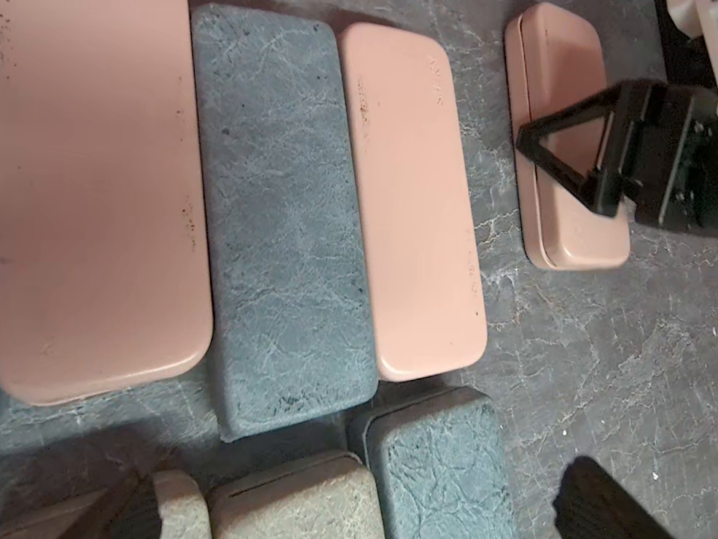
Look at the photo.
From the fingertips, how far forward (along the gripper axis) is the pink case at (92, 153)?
3.9 inches
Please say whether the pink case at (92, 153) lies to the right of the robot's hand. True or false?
False
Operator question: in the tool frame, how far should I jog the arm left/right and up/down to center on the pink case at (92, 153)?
3.7 inches left; 1.0 inches up
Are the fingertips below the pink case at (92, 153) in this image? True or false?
True
